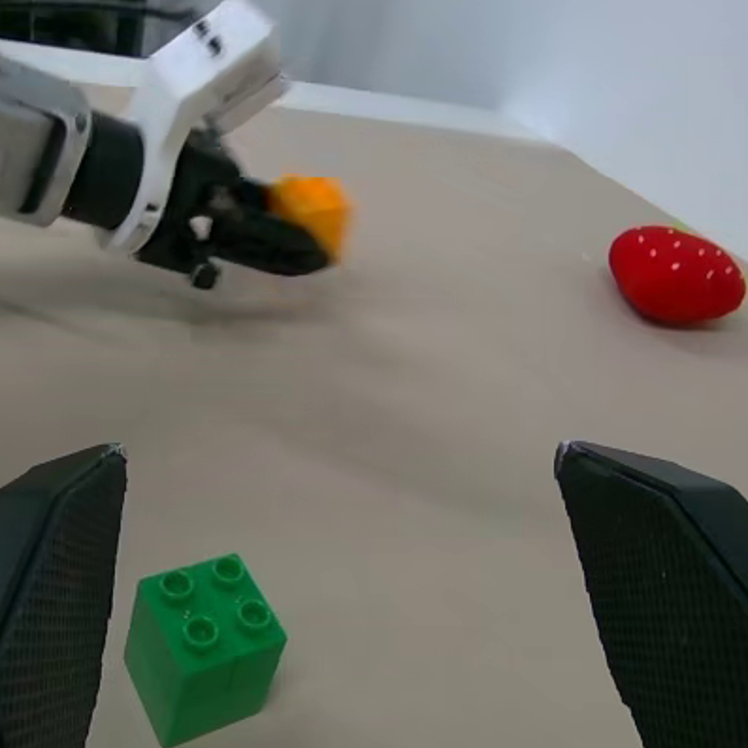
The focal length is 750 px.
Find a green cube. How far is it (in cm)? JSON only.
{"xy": [208, 637], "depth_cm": 18.6}
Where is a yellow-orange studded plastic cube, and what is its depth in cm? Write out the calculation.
Position in the image: (315, 204)
Edge pixels: (283, 180), (346, 231)
Apparent span = sqrt((346 - 283)**2 + (231 - 180)**2) = 81 px
Real span ~ 4.1 cm
Distance = focal length * real span / apparent span = 750 * 4.1 / 81 = 38.0 cm
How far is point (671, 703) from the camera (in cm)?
7.6
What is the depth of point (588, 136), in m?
0.824
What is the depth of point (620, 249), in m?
0.523
